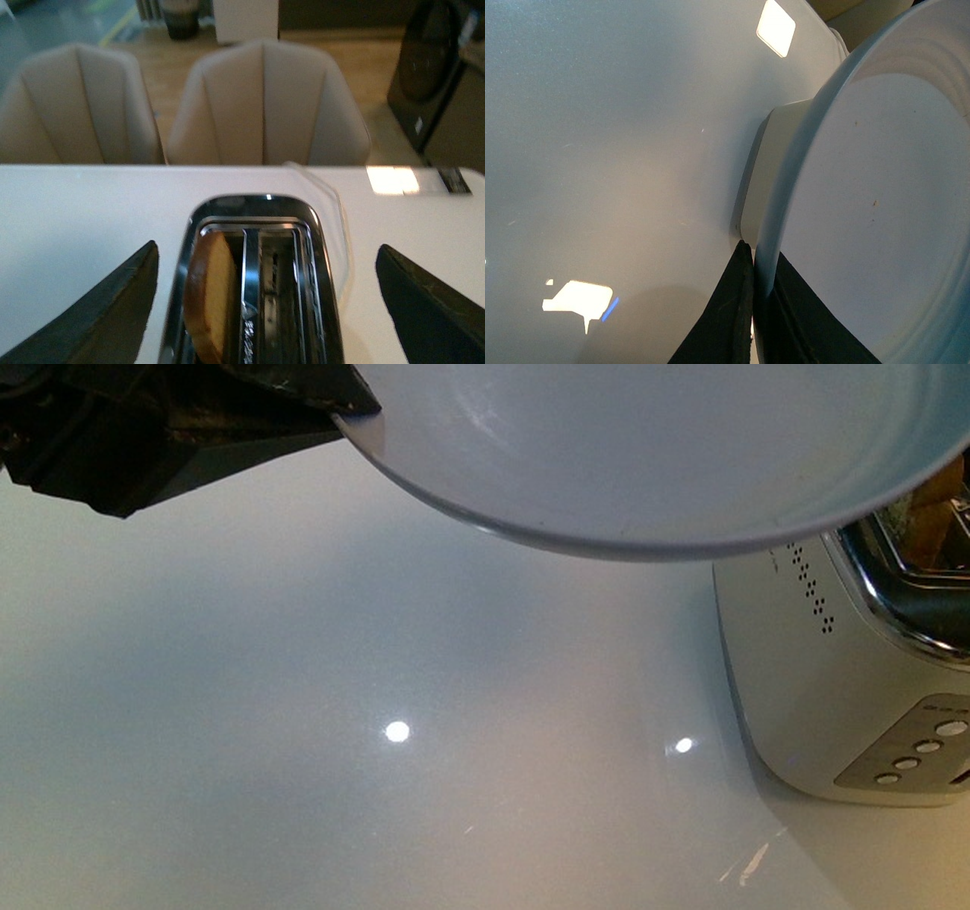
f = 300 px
<question>How far is the bread at 208,291 from where the picture was taken, in cm? No need to be exact.</question>
<answer>25 cm</answer>
<question>How far does the bread at 208,291 sit to either side of the jaws, in cm? No need to be exact.</question>
<answer>left: 4 cm</answer>
